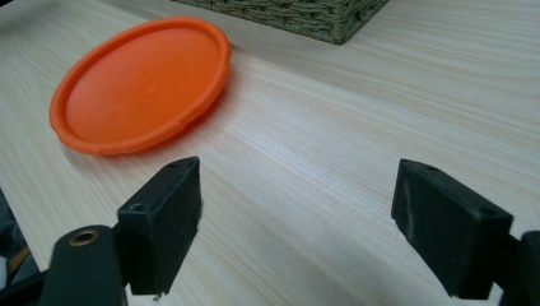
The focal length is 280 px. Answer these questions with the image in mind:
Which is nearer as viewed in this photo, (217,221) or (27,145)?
(217,221)

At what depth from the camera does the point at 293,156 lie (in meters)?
0.168

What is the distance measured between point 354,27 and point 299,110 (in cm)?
9.3

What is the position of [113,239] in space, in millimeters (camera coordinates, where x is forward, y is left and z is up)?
(61, 34, -19)

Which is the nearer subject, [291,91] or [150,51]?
[291,91]

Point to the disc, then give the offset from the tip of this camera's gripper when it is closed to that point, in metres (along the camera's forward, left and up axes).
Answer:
(140, 86), offset (0.126, 0.120, 0.064)

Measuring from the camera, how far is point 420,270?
4.67 inches

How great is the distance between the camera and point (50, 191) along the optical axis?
7.69 inches

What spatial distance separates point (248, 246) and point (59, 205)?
5.48 inches

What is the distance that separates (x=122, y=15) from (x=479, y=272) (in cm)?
42.6

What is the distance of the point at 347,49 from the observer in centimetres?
21.7

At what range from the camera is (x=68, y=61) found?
0.310 meters

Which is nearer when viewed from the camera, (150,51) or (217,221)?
(217,221)

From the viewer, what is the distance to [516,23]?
0.193 m

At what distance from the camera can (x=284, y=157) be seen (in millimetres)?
169

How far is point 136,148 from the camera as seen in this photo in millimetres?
185

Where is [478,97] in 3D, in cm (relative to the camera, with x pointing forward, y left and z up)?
(16.4, -12.5, 3.3)

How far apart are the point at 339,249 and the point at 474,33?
0.606 ft
